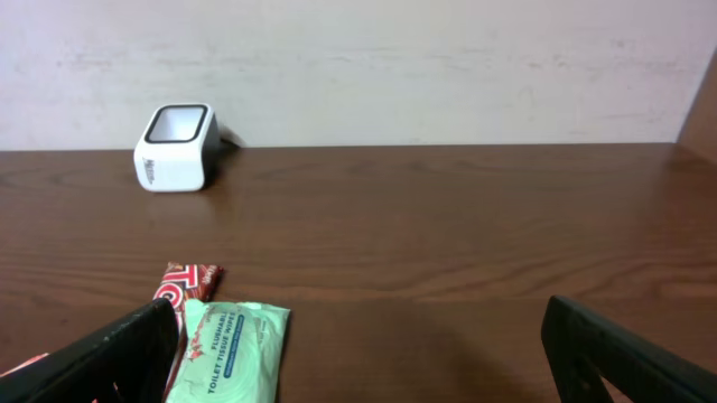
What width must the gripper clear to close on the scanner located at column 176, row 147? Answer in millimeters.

111 mm

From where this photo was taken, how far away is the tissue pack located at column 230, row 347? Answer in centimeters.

24.0 cm

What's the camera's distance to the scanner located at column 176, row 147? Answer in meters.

0.457 m

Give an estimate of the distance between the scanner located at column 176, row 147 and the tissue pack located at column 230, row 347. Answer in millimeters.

307 mm

